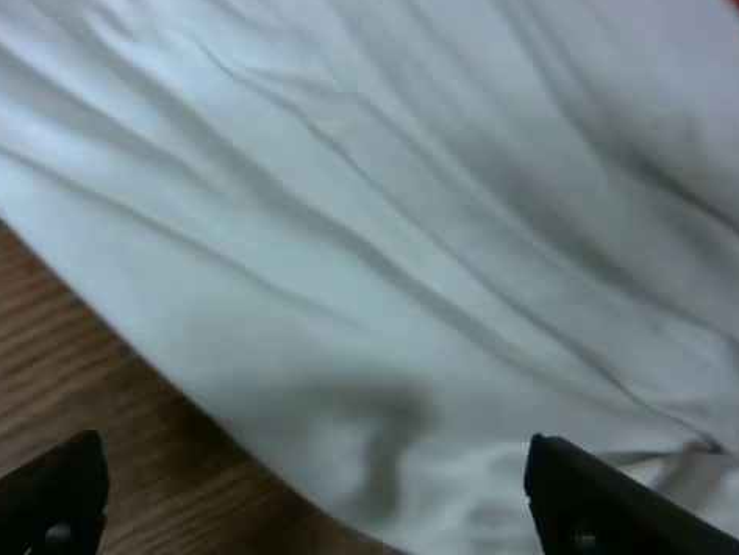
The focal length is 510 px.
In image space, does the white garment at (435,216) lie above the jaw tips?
Yes
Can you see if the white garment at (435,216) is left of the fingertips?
No
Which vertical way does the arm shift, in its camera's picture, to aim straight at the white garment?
Up
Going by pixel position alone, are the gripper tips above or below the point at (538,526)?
Above
